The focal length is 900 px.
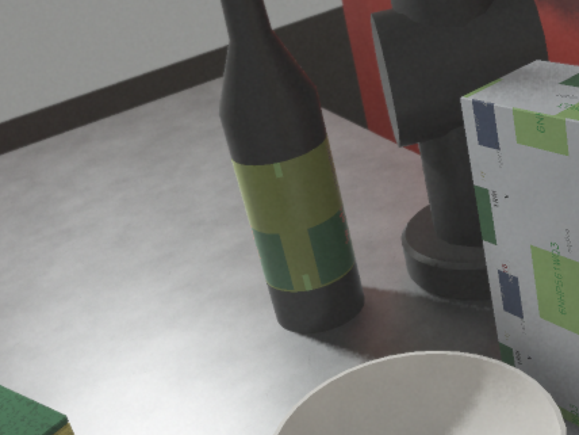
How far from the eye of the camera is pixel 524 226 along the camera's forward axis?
52.1 cm

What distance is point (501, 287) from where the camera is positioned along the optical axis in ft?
1.853

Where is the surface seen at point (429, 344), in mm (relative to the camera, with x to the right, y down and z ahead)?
(105, 95, 673)

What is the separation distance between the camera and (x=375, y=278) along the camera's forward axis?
777mm

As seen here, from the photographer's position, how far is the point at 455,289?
0.709 m

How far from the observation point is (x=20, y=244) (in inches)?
40.39

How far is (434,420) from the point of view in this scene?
0.580m

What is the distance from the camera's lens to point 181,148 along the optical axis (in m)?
1.189

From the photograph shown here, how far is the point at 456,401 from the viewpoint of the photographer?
0.579m

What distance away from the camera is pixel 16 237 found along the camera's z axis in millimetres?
1047

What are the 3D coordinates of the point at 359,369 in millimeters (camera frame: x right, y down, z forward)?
(46, 99, 590)
